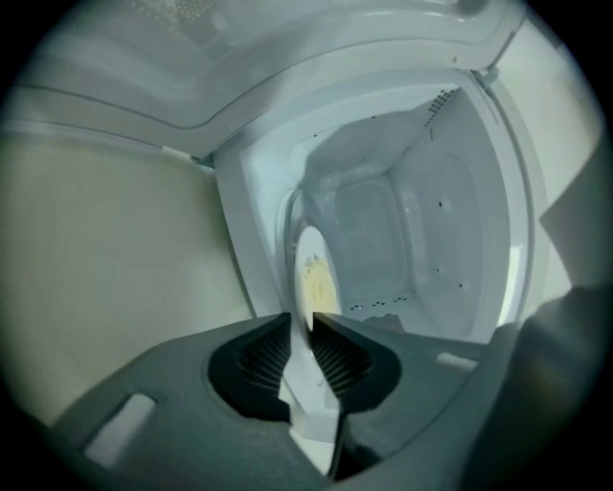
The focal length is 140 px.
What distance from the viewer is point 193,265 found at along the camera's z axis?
0.330 ft

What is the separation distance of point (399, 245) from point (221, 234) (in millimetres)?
346

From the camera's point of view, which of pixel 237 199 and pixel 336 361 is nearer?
pixel 336 361

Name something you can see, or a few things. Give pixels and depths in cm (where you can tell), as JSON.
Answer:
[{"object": "cavity walls", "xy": [421, 220], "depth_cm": 21.0}, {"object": "food", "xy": [320, 285]}]

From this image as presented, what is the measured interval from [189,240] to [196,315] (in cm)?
6.2

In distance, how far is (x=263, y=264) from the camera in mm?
110

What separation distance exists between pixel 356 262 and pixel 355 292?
0.261ft

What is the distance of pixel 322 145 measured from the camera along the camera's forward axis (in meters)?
0.158

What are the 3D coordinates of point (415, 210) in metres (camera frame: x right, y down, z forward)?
(0.199, -0.061, 0.222)

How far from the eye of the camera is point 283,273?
0.125 metres

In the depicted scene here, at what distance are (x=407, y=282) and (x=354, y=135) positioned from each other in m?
0.328

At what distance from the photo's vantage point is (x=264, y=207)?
116mm

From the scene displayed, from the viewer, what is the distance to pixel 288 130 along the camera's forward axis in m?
0.100

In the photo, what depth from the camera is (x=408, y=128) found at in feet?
0.362

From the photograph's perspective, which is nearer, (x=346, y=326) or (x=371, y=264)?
(x=346, y=326)

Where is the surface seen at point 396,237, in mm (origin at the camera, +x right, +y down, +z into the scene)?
(208, -16, 300)

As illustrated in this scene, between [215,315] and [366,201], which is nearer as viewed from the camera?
[215,315]

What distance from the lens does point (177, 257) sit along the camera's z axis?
8.9cm
